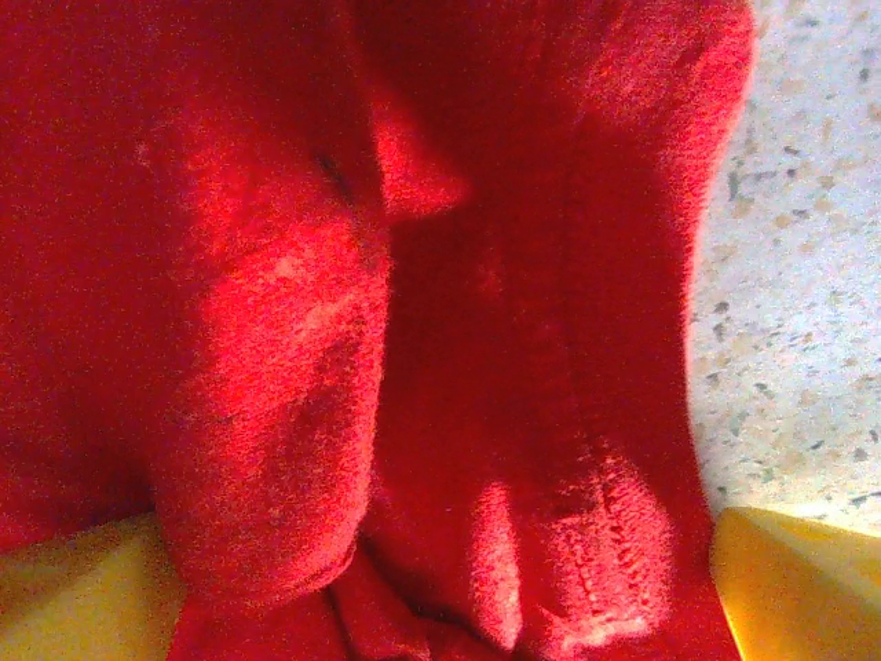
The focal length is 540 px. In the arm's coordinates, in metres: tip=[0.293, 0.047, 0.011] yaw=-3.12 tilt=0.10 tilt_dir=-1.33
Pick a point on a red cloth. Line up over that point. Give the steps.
Red cloth: at (255, 192)
Going straight down, the gripper lands at: (450, 536)
Offset right in the picture ≈ -0.024 m
Offset up in the picture ≈ 0.059 m
Picture right, in the arm's axes = (cos(yaw), sin(yaw)) = (cos(-3.12), sin(-3.12)) = (-1.000, -0.022)
Picture up, in the arm's axes = (-sin(yaw), cos(yaw)) = (0.022, -1.000)
Move = offset right × picture right + offset up × picture up = -0.024 × (-1.000, -0.022) + 0.059 × (0.022, -1.000) = (0.025, -0.058) m
Goal = tip + move = (0.293, 0.047) + (0.025, -0.058) = (0.318, -0.011) m
Length of the move = √(0.025² + (-0.058)²) = 0.063 m
Lined up to begin with (within 0.02 m)? 0.063 ≥ 0.02, so no
